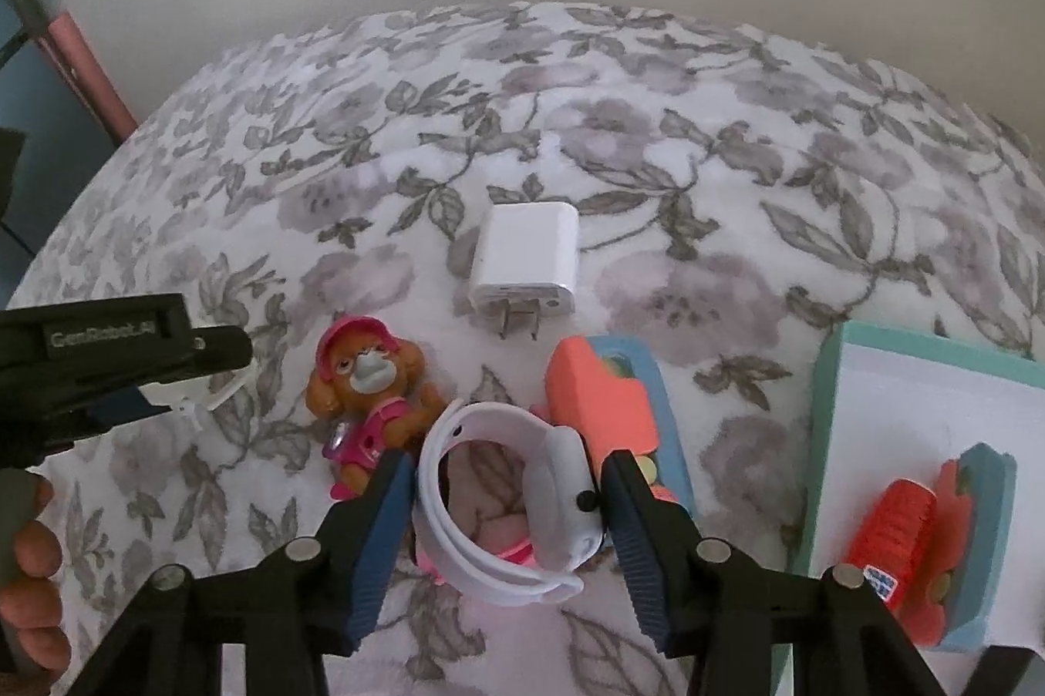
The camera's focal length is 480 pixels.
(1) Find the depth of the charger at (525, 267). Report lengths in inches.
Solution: 7.0 in
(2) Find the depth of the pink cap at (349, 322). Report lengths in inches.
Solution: 6.7 in
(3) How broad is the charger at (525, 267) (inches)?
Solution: 1.6 in
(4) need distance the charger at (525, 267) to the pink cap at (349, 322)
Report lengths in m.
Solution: 0.069 m
